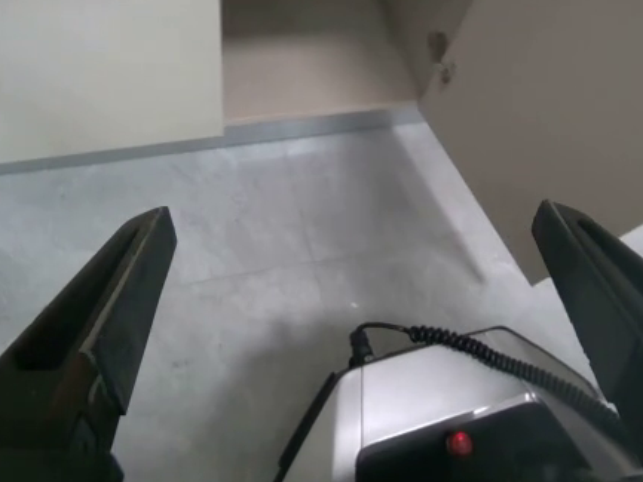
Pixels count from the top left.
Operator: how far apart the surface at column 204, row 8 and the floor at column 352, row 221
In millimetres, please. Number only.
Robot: 482
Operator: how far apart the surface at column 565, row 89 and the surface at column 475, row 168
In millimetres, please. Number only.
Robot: 213
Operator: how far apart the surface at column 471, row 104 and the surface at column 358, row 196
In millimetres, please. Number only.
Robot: 279
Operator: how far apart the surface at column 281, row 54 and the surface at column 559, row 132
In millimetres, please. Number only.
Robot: 505
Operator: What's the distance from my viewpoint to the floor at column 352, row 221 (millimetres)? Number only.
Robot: 938
